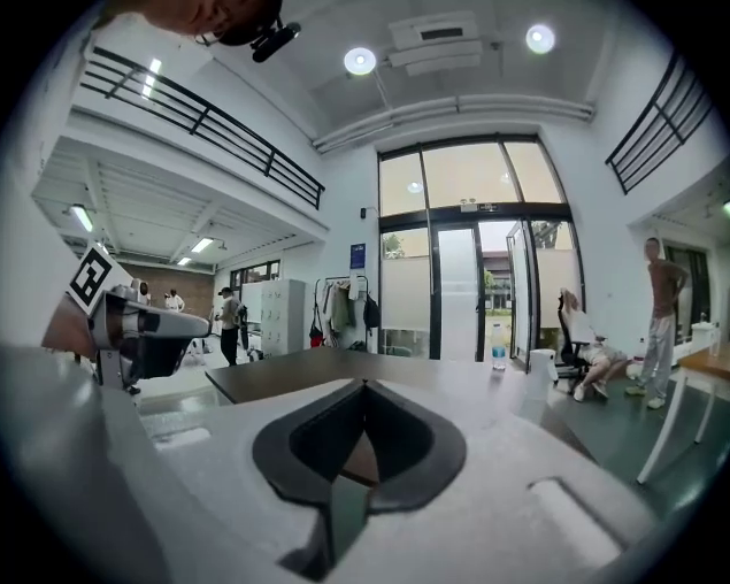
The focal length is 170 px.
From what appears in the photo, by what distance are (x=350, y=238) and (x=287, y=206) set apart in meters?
1.17

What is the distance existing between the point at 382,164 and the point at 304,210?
2.02m

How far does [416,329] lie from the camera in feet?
9.08

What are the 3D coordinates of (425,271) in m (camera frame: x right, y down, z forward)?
(0.996, -0.331, 2.769)

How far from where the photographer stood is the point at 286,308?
3.04 meters

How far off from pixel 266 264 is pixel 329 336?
3165 millimetres

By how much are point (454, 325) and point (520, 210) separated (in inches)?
84.00

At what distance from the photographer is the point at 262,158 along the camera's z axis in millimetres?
2165

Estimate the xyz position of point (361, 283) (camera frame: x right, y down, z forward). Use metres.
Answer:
(-0.054, -0.134, 2.733)

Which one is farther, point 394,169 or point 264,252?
point 264,252

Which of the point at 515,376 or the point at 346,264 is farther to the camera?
the point at 346,264

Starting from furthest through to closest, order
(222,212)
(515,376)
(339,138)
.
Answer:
(339,138)
(222,212)
(515,376)

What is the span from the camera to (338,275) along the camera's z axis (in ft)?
10.16

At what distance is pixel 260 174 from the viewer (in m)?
1.87

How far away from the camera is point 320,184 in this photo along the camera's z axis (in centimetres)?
331.0

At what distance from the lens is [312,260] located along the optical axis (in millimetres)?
3416

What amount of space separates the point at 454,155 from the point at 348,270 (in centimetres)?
298.9

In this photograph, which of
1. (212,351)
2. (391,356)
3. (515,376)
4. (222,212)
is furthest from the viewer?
(212,351)

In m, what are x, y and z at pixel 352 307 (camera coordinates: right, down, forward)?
(-0.212, 0.261, 2.912)

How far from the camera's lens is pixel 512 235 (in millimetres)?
2426

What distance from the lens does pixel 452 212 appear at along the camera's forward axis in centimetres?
255.3

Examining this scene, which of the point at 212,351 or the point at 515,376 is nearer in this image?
the point at 515,376

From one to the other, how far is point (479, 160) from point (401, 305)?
306.1 cm
